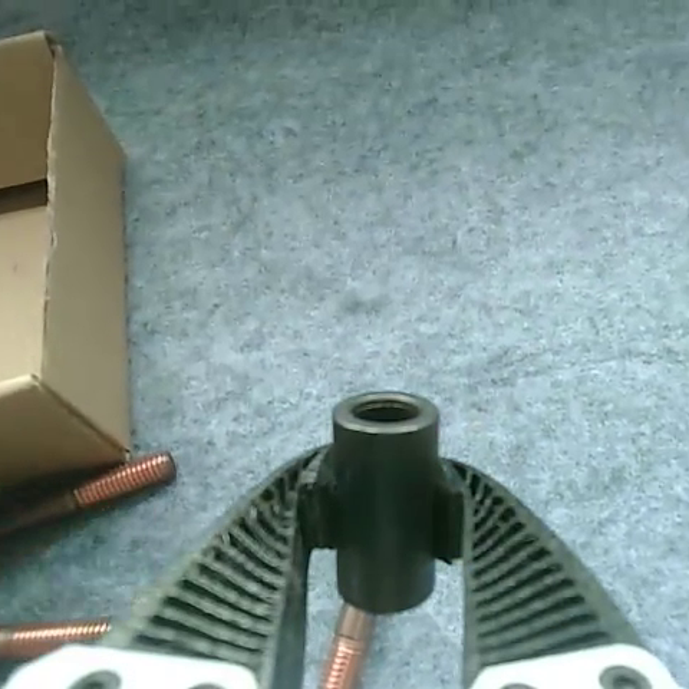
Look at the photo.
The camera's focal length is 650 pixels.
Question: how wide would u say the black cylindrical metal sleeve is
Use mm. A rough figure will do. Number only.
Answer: 17

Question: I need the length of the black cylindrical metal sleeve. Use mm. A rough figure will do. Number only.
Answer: 39

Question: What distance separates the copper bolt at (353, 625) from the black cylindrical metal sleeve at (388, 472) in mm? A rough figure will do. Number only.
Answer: 79

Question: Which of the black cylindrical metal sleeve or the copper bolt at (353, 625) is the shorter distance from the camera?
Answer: black cylindrical metal sleeve

